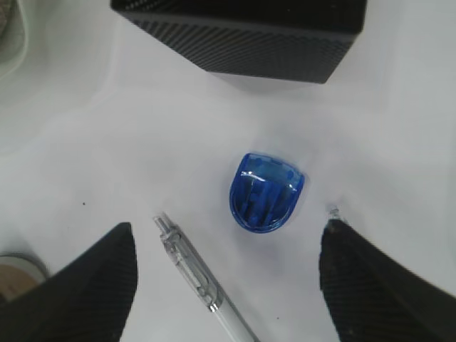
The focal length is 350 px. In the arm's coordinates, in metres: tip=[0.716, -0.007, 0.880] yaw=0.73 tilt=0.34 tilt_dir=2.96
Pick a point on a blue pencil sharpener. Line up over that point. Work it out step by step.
Blue pencil sharpener: at (266, 187)
Going straight down, the gripper lands at: (250, 184)
Error right in the picture ~ 0.009 m
Error up in the picture ~ -0.001 m
Picture right, in the arm's axes = (cos(yaw), sin(yaw)) = (cos(0.73), sin(0.73)) = (0.745, 0.667)
Picture up, in the arm's axes = (-sin(yaw), cos(yaw)) = (-0.667, 0.745)
Move = error right * picture right + error up * picture up = 0.009 * (0.745, 0.667) + (-0.001) * (-0.667, 0.745) = (0.007, 0.005) m
Target = tip + move = (0.716, -0.007) + (0.007, 0.005) = (0.723, -0.002) m
Length of the move = sqrt(0.007**2 + 0.005**2) = 0.009 m
Lined up already (within 0.02 m)? 0.009 < 0.02, so yes
